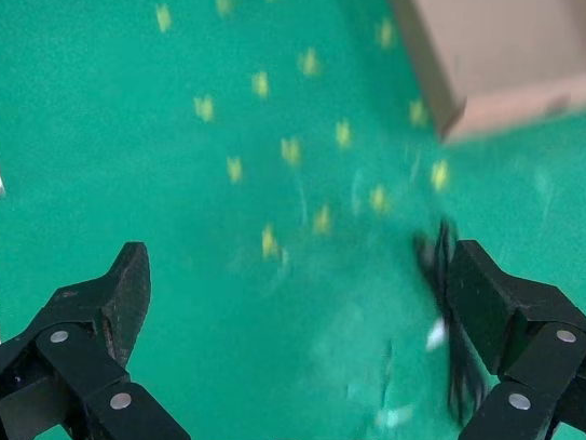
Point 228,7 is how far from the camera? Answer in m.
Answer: 0.383 meters
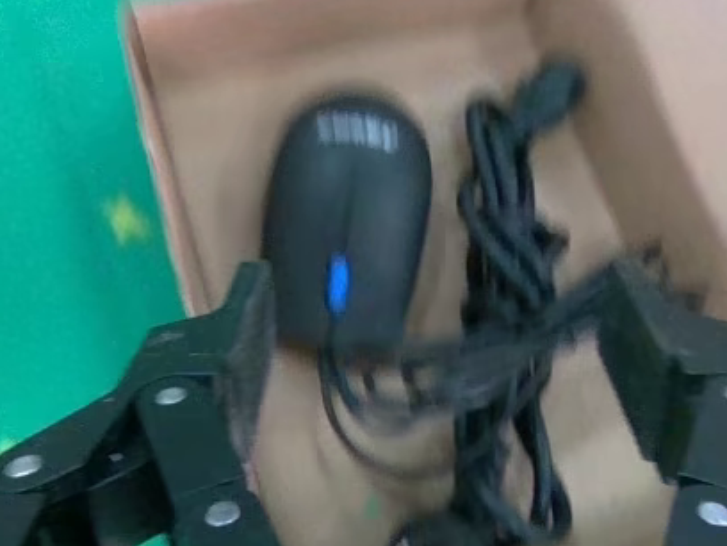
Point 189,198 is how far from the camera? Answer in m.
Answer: 0.327 meters
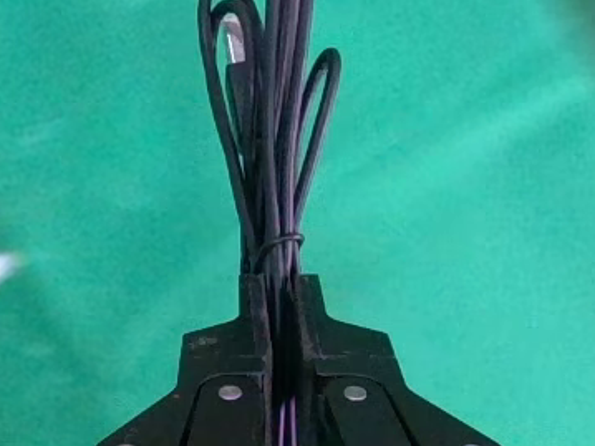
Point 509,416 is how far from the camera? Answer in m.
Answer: 0.314 meters
